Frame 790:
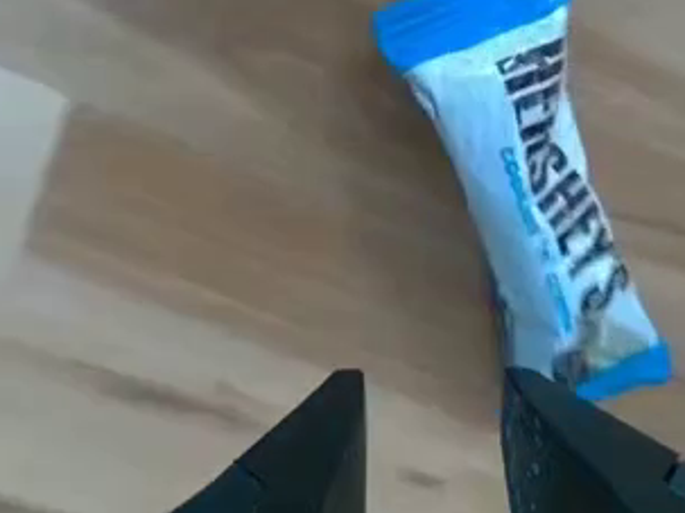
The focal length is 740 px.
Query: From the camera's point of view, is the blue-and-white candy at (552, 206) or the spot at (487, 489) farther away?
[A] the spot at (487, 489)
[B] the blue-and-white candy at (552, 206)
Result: [A]
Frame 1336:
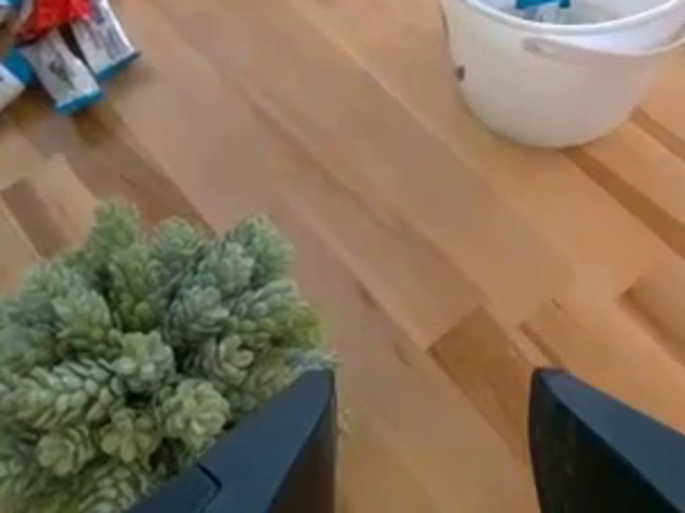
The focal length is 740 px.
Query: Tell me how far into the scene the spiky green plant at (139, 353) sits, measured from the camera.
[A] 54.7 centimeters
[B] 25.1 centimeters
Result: [B]
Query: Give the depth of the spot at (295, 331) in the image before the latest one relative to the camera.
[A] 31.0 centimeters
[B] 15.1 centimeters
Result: [B]
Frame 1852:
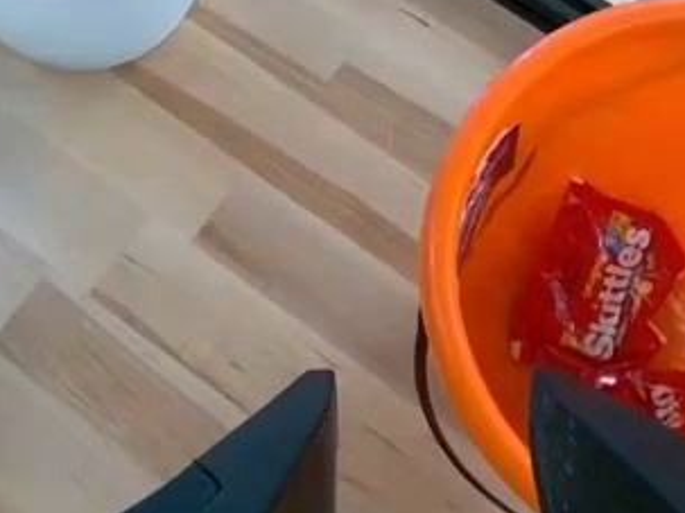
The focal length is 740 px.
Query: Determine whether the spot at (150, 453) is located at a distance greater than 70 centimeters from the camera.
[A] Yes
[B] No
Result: [B]
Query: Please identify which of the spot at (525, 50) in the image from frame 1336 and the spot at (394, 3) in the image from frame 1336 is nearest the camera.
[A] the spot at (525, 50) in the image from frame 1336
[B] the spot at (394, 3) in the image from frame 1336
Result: [A]
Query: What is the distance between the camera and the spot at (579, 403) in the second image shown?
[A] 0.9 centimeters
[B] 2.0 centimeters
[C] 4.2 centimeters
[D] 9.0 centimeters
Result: [D]
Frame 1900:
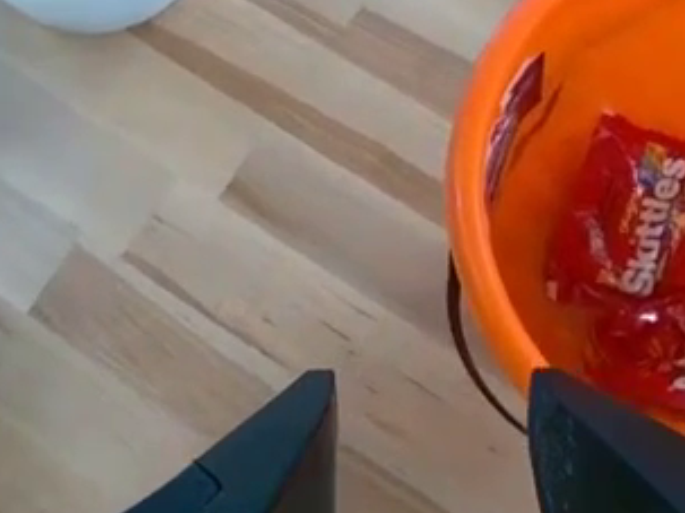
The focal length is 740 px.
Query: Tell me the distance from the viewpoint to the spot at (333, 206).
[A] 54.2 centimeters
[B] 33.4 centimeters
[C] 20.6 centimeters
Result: [B]
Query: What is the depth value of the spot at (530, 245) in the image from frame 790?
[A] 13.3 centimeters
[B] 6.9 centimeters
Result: [A]
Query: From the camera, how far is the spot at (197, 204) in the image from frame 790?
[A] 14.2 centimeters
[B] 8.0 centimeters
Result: [A]
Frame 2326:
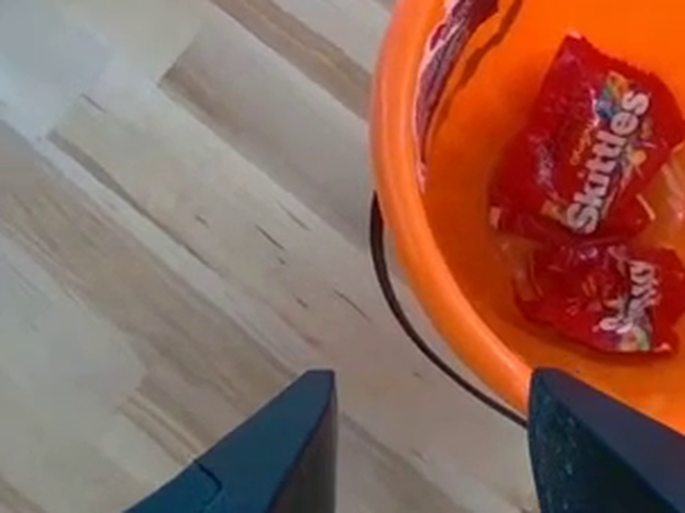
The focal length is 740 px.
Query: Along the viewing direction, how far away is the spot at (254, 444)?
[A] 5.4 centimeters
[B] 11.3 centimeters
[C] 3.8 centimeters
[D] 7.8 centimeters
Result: [D]
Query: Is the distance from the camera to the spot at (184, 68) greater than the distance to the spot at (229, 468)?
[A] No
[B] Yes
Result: [B]
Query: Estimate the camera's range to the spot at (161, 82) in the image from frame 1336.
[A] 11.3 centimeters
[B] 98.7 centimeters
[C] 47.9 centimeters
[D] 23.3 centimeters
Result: [C]
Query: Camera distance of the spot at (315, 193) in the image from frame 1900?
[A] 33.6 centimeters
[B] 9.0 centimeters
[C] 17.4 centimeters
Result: [A]
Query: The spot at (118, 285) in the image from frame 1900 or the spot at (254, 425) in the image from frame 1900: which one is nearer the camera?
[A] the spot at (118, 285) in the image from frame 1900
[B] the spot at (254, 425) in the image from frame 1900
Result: [B]
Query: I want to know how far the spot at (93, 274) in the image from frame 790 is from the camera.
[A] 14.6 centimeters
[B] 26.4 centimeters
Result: [A]
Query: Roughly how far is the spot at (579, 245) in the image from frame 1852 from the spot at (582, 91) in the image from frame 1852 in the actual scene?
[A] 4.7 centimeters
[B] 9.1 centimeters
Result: [B]
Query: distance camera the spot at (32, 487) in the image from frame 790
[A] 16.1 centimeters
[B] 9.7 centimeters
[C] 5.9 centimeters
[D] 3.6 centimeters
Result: [A]
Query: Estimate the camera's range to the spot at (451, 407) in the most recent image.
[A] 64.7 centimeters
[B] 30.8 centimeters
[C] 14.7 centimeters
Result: [B]
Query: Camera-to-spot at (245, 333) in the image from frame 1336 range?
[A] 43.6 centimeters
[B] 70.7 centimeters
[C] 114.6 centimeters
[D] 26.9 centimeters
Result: [D]
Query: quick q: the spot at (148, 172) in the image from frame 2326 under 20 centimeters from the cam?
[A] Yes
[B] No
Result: [B]
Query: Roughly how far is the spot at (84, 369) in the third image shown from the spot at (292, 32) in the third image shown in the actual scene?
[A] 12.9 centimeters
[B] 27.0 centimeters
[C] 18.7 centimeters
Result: [C]
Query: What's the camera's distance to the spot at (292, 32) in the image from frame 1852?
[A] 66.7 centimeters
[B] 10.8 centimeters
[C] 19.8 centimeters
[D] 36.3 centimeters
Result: [D]
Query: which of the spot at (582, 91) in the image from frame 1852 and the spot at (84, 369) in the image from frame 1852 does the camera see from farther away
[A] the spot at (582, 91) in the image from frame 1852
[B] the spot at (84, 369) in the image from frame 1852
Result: [B]
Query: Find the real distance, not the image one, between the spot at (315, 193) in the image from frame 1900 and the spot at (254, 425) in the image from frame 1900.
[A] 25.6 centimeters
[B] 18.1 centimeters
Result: [A]
